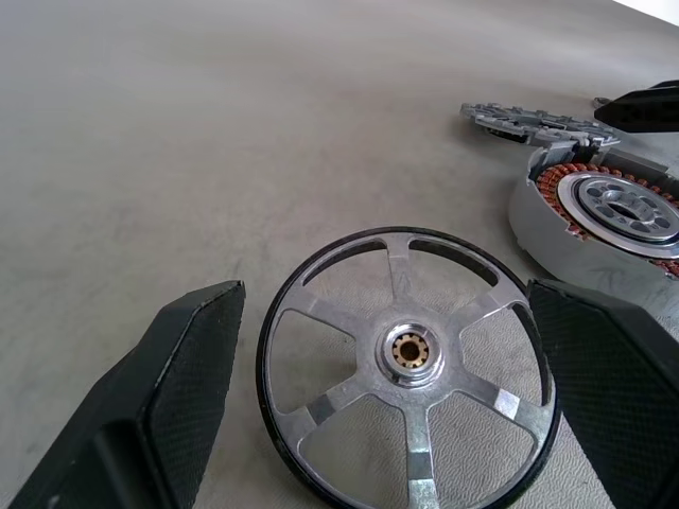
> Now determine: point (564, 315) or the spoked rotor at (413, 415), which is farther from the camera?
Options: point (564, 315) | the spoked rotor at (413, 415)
the spoked rotor at (413, 415)
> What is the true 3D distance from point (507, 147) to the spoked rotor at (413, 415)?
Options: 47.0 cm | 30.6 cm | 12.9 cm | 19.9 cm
19.9 cm
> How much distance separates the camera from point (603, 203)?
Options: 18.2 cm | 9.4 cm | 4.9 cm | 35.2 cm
18.2 cm
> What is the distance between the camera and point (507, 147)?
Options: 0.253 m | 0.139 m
0.253 m
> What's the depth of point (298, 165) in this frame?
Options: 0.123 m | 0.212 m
0.212 m
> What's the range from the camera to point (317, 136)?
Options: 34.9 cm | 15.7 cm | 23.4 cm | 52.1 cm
23.4 cm
